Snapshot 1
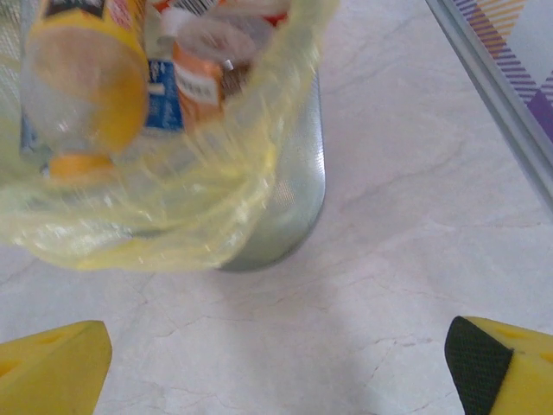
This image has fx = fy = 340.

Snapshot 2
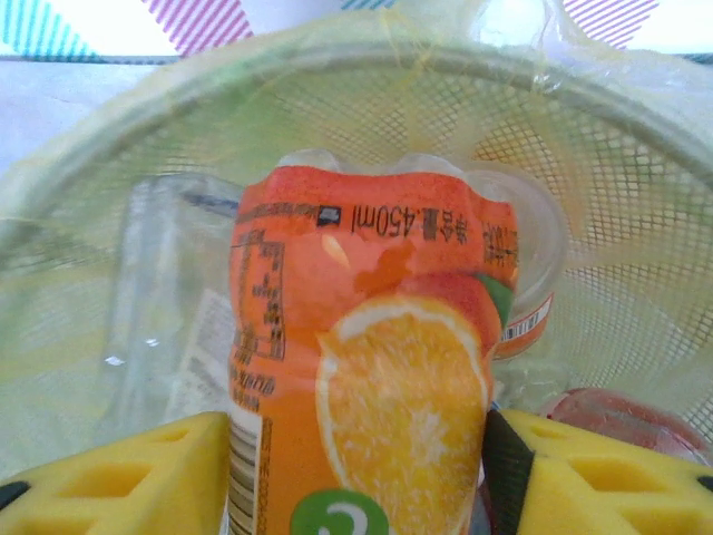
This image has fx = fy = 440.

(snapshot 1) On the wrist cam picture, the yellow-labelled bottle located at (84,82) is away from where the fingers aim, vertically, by 2in up.
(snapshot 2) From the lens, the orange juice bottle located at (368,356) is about 3in away.
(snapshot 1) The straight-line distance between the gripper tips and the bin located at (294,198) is 9in.
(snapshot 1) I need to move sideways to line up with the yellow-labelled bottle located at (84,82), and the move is 4in to the left.
